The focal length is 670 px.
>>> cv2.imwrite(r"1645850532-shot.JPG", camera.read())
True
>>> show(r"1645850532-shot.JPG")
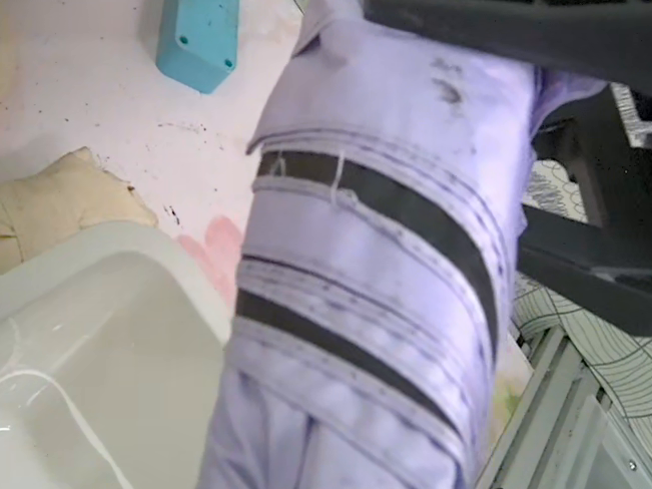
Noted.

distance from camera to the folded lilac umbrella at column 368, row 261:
10.8 centimetres
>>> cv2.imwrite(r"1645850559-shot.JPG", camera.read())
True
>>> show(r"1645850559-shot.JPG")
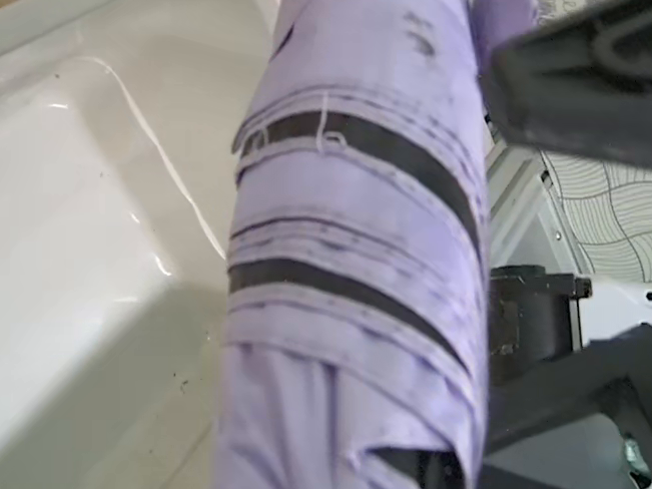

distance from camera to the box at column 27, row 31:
20.3 centimetres
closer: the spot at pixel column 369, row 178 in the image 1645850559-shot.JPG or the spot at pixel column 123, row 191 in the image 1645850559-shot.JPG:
the spot at pixel column 369, row 178 in the image 1645850559-shot.JPG
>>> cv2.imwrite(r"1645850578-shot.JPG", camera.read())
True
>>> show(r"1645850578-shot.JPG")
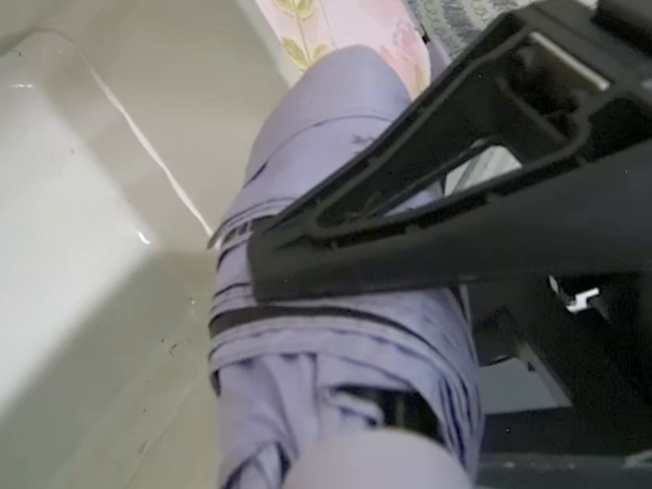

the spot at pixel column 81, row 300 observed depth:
37.2 centimetres
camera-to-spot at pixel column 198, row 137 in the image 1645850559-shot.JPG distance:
33.5 centimetres
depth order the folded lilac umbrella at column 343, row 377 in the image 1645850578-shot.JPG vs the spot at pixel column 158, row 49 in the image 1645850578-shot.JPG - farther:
the spot at pixel column 158, row 49 in the image 1645850578-shot.JPG
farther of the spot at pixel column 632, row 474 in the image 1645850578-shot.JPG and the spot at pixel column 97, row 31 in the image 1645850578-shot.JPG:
the spot at pixel column 97, row 31 in the image 1645850578-shot.JPG
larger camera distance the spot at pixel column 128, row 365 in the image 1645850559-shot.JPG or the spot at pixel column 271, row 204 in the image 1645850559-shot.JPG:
the spot at pixel column 128, row 365 in the image 1645850559-shot.JPG
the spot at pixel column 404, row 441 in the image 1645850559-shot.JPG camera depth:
7.7 centimetres
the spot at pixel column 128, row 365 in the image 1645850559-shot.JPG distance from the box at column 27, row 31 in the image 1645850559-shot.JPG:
21.1 centimetres
